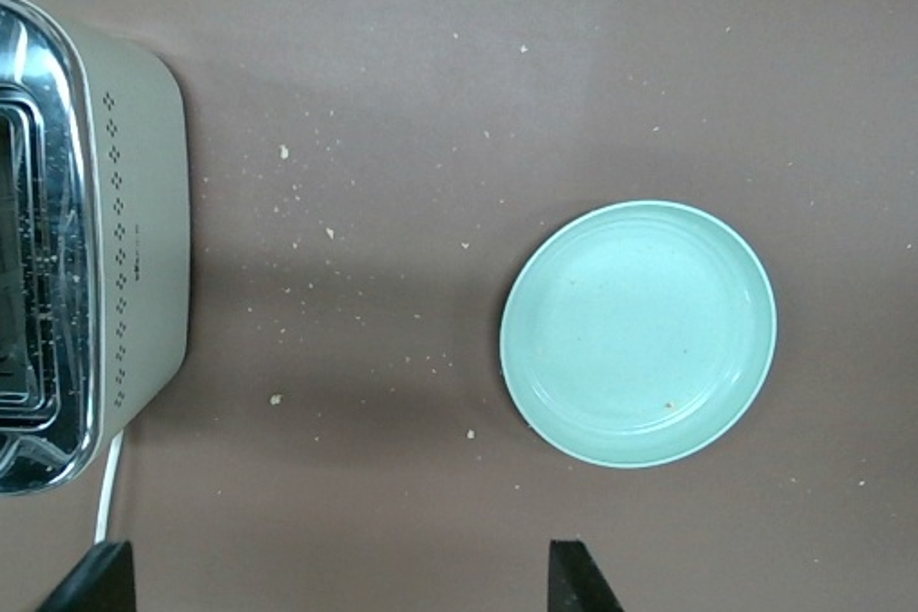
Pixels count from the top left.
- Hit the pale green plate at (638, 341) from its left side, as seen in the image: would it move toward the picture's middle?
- no
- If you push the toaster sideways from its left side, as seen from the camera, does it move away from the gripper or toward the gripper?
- toward the gripper
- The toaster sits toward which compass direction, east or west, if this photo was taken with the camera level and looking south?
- east
